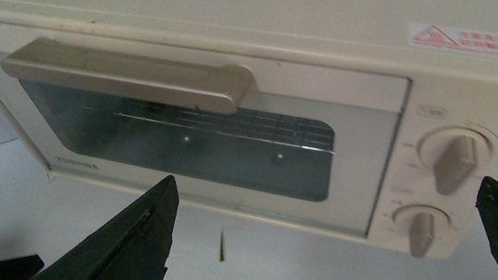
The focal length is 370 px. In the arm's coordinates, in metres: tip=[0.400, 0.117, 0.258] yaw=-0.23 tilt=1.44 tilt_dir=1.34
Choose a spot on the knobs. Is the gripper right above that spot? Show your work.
Knobs: pixel (452, 158)
Spot straight below the gripper: (316, 225)
Offset right in the picture ≈ 0.075 m
Offset up in the picture ≈ 0.067 m
Picture right, in the arm's axes = (cos(yaw), sin(yaw)) = (cos(-0.23), sin(-0.23)) = (0.974, -0.228)
Picture up, in the arm's axes = (-sin(yaw), cos(yaw)) = (0.228, 0.974)
Move = offset right * picture right + offset up * picture up = 0.075 * (0.974, -0.228) + 0.067 * (0.228, 0.974) = (0.088, 0.048) m
Target = tip + move = (0.400, 0.117) + (0.088, 0.048) = (0.488, 0.165) m
Distance to move = sqrt(0.088^2 + 0.048^2) = 0.100 m
Lined up (within 0.02 m)? 0.100 >= 0.02, so no
